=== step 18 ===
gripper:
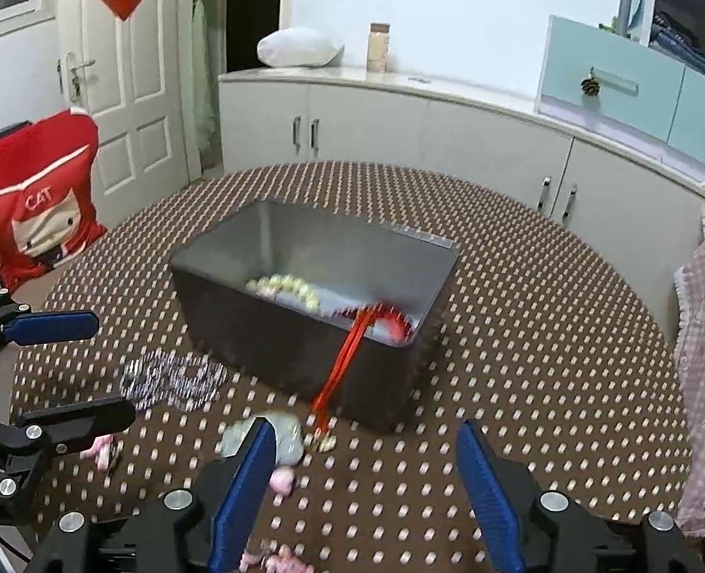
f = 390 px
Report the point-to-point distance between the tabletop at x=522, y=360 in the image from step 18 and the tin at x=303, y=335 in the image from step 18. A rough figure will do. About 150 mm.
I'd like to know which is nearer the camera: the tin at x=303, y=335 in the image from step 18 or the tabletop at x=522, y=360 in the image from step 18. The tin.
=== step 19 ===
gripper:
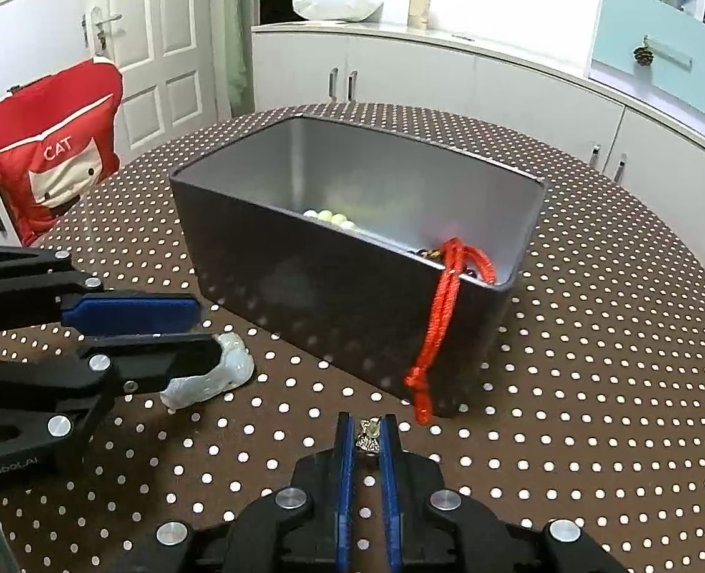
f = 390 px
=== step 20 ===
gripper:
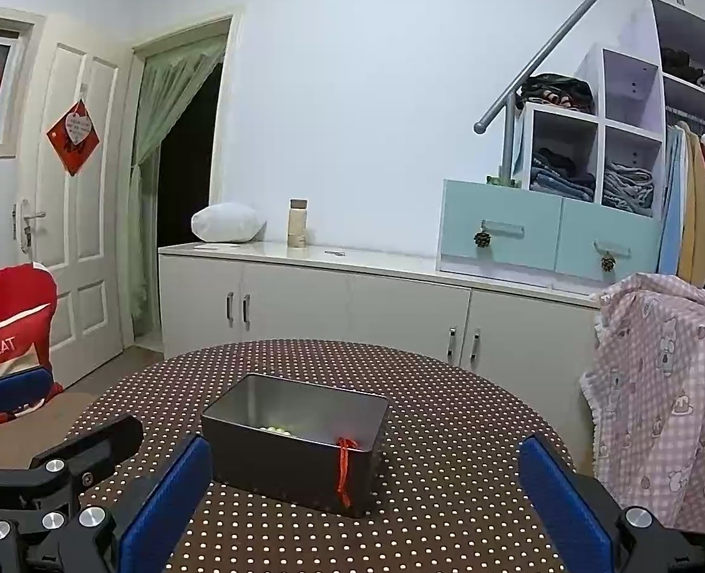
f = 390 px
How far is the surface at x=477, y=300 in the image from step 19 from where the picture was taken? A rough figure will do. About 101 mm.
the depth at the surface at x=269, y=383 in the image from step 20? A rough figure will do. About 359 mm.
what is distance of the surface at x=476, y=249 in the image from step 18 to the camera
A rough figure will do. About 349 mm.
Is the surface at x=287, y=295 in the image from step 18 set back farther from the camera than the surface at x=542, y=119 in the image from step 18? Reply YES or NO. NO.
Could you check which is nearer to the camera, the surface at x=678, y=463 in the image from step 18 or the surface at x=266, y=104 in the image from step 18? The surface at x=678, y=463 in the image from step 18.
